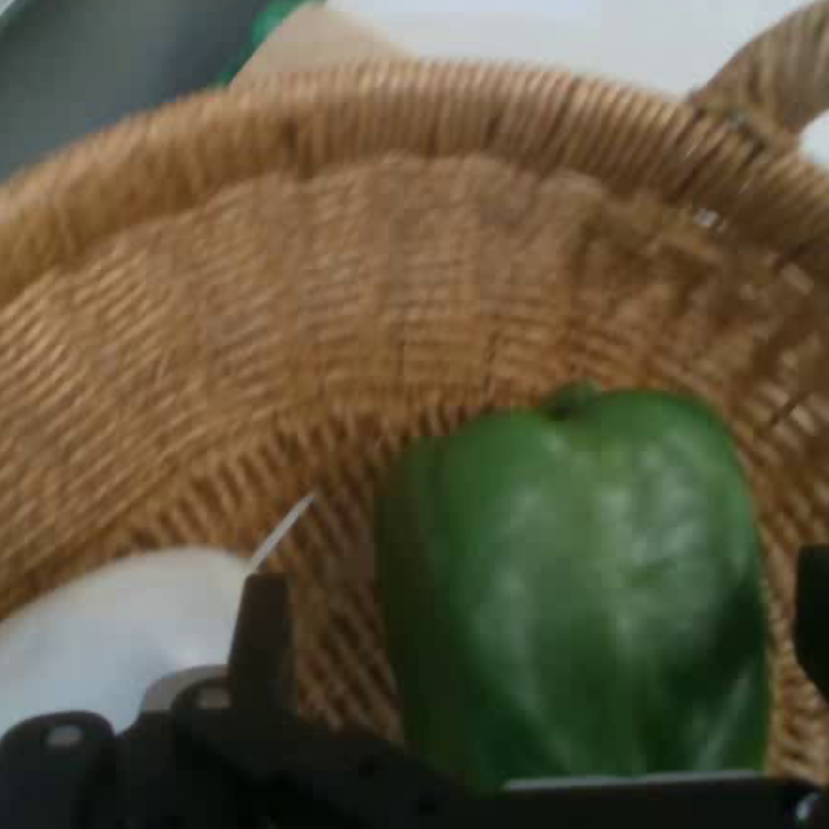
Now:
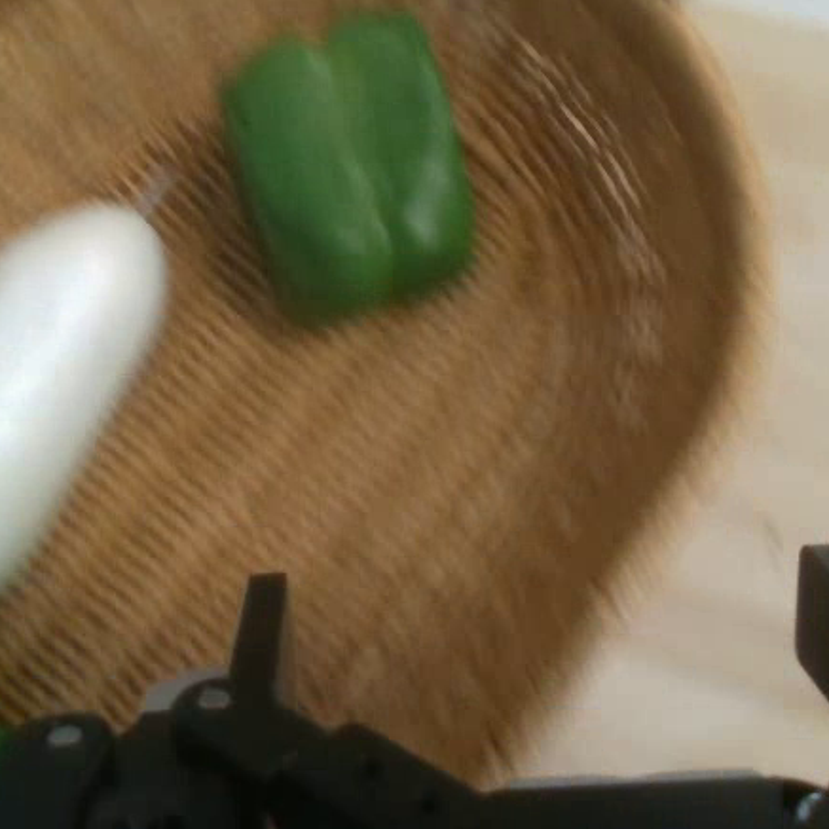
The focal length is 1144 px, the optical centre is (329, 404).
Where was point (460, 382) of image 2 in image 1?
out of view
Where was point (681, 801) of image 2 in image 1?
on the gripper
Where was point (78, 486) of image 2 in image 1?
out of view
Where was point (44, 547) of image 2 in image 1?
out of view
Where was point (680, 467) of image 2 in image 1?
out of view
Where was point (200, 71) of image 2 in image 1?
[376, 343]
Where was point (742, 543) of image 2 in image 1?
out of view
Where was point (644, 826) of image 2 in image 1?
on the gripper
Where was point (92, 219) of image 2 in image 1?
[192, 569]
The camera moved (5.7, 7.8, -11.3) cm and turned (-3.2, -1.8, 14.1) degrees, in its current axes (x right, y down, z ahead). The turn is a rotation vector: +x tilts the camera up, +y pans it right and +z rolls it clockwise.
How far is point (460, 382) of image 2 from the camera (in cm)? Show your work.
Match in image 1: out of view, so can't triangulate
Estimated depth: about 35.2 cm
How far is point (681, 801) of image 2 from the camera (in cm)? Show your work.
Match in image 1: it moves with the camera, so can't triangulate
Estimated depth: about 10.6 cm
